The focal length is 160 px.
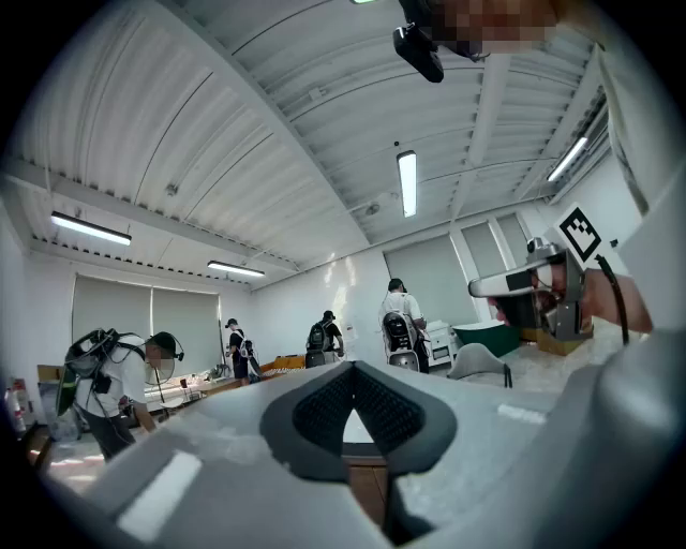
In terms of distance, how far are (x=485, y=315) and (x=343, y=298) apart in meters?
2.833

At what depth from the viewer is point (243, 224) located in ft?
6.709

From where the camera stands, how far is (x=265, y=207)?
1867 millimetres

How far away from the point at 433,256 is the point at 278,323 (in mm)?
4050

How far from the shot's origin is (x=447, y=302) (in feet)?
9.243

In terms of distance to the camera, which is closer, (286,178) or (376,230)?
(286,178)

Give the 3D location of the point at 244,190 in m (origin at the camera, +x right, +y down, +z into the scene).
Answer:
(-1.128, -0.958, 1.510)

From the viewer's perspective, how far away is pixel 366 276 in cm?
337.9

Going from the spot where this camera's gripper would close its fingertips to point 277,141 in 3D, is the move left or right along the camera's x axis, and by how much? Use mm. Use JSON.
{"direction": "left", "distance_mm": 609}

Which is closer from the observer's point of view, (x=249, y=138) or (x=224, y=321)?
(x=249, y=138)

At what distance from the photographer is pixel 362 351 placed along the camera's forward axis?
314.3 cm

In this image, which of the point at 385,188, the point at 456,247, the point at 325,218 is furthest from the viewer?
the point at 456,247

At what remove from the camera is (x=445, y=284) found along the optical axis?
288.7cm

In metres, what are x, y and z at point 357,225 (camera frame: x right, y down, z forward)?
(0.176, -0.784, 2.448)

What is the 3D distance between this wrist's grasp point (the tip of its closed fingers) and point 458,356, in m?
1.569

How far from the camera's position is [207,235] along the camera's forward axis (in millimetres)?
1878

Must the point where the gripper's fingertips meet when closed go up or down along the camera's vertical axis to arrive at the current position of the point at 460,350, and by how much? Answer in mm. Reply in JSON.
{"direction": "down", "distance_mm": 608}

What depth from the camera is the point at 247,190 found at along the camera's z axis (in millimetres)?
1521

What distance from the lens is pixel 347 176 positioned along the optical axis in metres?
1.702

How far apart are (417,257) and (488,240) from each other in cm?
155.9

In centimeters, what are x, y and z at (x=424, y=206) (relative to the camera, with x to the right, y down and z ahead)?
(138.7, -122.8, 255.7)

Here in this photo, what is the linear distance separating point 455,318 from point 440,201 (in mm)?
2203

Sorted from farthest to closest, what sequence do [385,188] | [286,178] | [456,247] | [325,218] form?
[456,247] → [325,218] → [385,188] → [286,178]

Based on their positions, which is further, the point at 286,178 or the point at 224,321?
the point at 224,321

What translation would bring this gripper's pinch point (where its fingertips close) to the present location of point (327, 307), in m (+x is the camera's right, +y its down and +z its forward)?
(-0.428, 0.651, 3.474)

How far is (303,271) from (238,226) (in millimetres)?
2057

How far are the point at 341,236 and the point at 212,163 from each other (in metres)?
2.314
